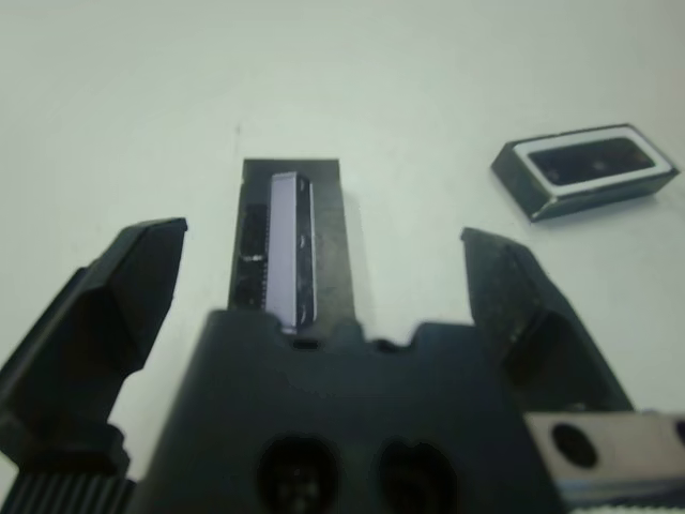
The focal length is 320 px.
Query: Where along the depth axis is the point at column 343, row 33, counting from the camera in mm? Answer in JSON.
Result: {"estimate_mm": 282}
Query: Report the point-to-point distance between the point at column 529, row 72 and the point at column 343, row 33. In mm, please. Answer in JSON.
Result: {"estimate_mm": 164}
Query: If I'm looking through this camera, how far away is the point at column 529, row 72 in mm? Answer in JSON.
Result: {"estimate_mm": 265}
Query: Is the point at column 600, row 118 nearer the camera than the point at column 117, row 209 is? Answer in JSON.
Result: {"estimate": false}
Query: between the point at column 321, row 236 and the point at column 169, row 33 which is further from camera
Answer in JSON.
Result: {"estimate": "point at column 169, row 33"}
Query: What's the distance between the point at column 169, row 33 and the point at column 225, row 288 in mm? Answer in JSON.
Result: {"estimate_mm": 253}
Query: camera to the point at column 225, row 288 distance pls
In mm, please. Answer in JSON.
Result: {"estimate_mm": 157}
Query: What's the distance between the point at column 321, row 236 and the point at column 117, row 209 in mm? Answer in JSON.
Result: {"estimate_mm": 121}
